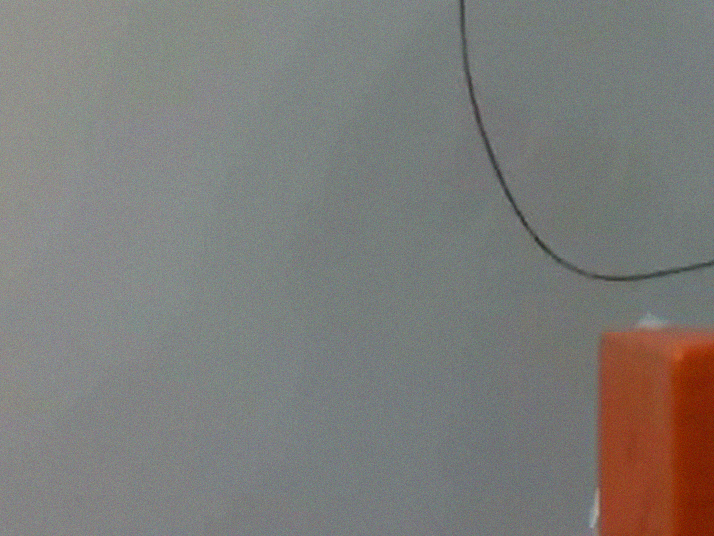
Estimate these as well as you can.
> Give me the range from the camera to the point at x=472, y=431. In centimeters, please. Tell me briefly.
Close to 28.9 cm.
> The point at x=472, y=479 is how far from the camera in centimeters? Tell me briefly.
28.8 cm from the camera.
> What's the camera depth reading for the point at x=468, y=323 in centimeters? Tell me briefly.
29.1 cm.
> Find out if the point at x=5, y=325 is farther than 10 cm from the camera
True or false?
true
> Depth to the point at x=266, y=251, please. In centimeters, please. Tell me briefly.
It's 29.7 cm away.
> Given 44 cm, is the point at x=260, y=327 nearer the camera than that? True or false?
true
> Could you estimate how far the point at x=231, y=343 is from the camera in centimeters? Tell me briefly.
Estimated at 29.7 cm.
